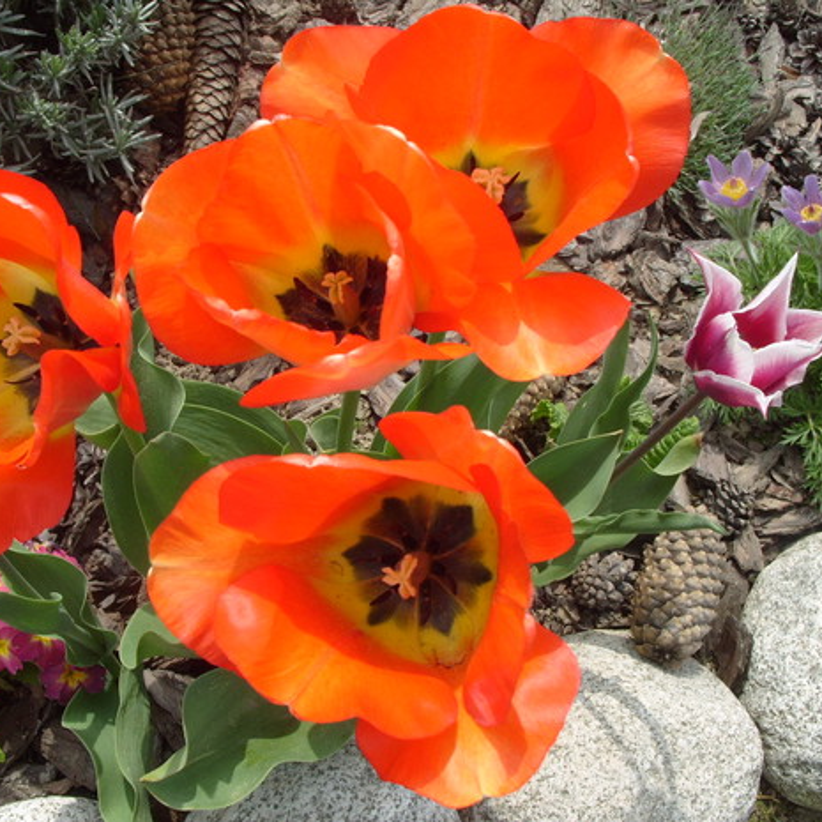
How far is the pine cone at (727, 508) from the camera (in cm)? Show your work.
Endpoints: (714, 482), (747, 526)
Actual span: about 3.2 cm
Apparent span = sqrt((747 - 714)^2 + (526 - 482)^2) = 55 px
Focal length: about 1110 px
Depth = focal length * actual span / apparent span = 1110 * 3.2 / 55 = 64.6 cm
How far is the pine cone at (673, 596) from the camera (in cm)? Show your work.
Endpoints: (695, 530), (661, 664)
Actual span: about 7.3 cm
Apparent span = sqrt((695 - 661)^2 + (664 - 530)^2) = 138 px
Depth = focal length * actual span / apparent span = 1110 * 7.3 / 138 = 58.7 cm
